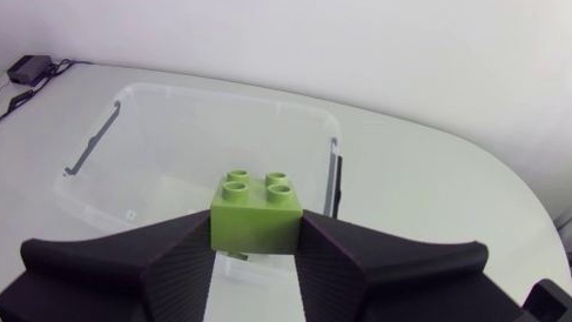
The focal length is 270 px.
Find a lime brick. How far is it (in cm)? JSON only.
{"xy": [258, 215], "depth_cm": 9.0}
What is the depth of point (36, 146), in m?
0.49
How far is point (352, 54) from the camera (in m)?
0.49
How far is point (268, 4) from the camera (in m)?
0.46
